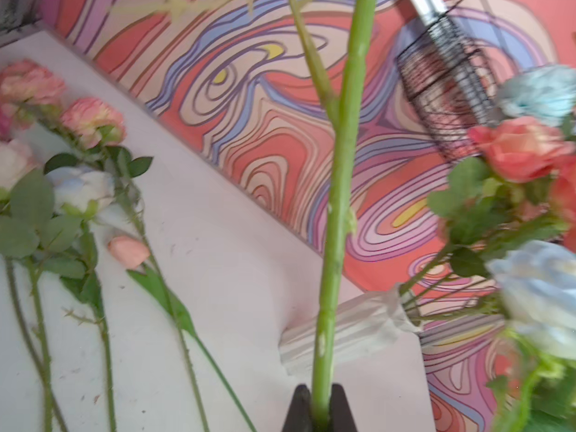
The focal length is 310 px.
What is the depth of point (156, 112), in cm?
59.3
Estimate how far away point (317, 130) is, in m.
0.61
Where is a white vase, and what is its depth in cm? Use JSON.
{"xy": [372, 319], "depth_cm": 44.2}
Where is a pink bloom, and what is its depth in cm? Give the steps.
Location: (523, 146)
Edges: (504, 120), (548, 173)
Size in pixels = sqrt((548 - 504)^2 + (173 - 120)^2) = 69 px
Real size ≈ 6.2 cm
Depth = focal length * real size / size in pixels = 310 * 6.2 / 69 = 27.9 cm
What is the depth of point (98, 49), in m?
0.53
